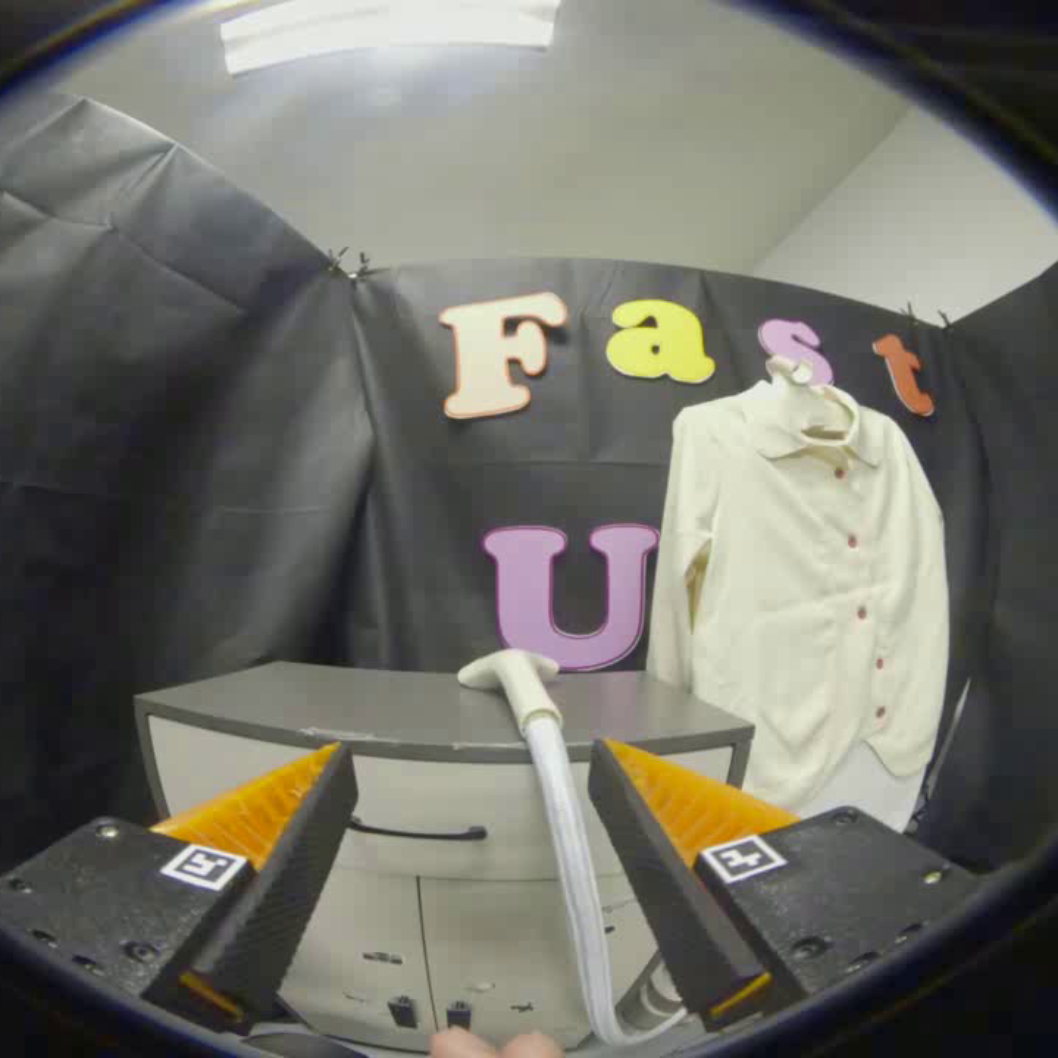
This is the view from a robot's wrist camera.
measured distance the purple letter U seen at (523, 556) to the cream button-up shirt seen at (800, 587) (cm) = 49
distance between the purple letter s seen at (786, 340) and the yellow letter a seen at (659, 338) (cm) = 35
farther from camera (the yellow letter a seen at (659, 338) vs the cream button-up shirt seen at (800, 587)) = yellow letter a
